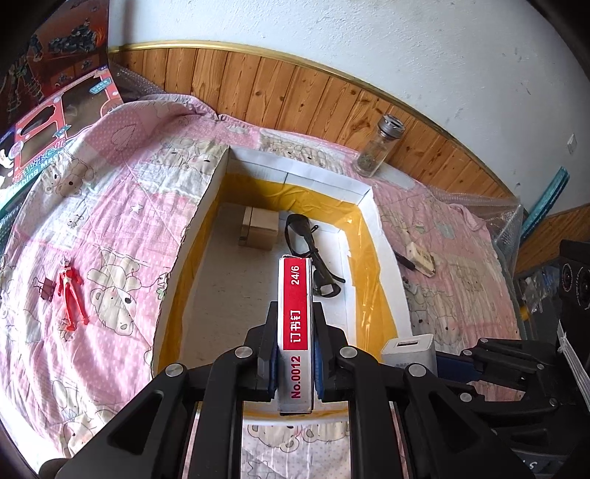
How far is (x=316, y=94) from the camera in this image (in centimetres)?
49.9

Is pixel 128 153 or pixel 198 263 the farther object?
pixel 128 153

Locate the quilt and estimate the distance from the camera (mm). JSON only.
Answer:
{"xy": [111, 228], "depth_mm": 274}

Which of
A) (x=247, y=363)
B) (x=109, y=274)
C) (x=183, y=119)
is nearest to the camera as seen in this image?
(x=247, y=363)

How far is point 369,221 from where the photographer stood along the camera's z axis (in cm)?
32.0

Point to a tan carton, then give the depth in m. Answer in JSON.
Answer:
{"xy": [258, 230], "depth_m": 0.312}

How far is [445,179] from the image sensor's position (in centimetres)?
65.6

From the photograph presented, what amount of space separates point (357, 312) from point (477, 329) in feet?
1.285

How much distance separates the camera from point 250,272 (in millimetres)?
317

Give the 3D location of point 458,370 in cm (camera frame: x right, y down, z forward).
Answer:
(9.9, 7.4, 9.6)

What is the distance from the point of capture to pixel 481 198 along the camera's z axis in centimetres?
67.1

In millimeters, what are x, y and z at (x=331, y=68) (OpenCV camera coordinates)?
(94, -463, 437)

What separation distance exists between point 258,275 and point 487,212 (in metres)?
0.984

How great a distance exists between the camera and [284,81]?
1.552 feet

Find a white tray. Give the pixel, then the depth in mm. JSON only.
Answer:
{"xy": [363, 206], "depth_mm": 341}

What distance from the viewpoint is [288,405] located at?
0.080 m

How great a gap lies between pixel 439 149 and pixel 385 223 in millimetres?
380

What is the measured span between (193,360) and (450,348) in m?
0.455

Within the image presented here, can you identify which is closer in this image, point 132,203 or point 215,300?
point 215,300

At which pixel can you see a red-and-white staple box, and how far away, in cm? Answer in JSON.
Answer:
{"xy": [295, 332], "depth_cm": 8.8}

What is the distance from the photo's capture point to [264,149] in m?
0.516
